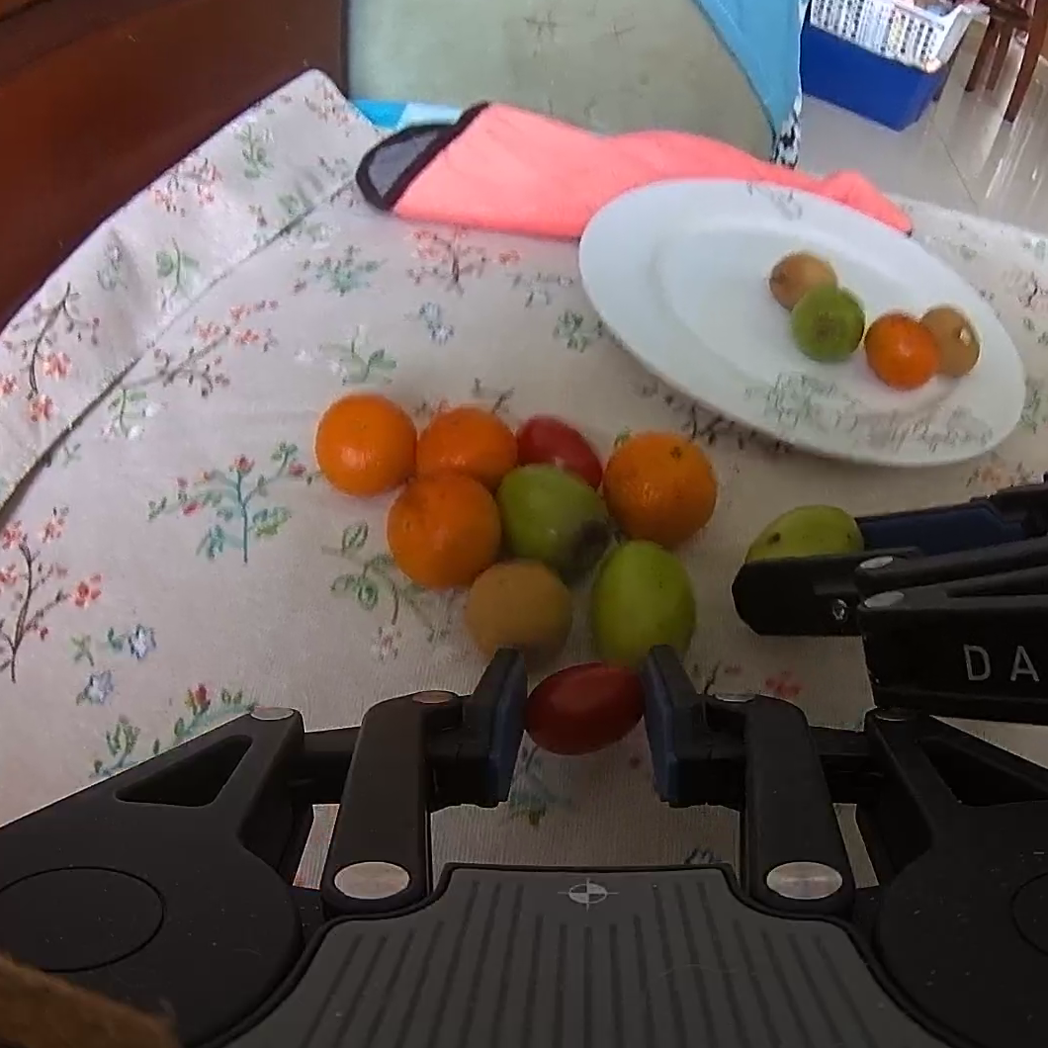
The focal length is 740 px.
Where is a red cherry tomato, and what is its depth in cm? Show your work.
Pixel: (548, 440)
Endpoints: (517, 434), (600, 461)
Size in the image = √((600 - 517)² + (461 - 434)²) = 87 px
Real size ≈ 2.7 cm
Depth = focal length · real size / size in the image = 740 · 2.7 / 87 = 23.0 cm
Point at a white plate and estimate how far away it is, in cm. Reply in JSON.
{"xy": [674, 261], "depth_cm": 31.7}
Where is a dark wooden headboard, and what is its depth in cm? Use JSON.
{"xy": [163, 29], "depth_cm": 25.7}
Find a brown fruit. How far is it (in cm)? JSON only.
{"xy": [800, 270], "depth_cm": 29.0}
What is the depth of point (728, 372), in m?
0.263
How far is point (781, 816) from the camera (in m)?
0.072
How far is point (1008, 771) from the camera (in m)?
0.075
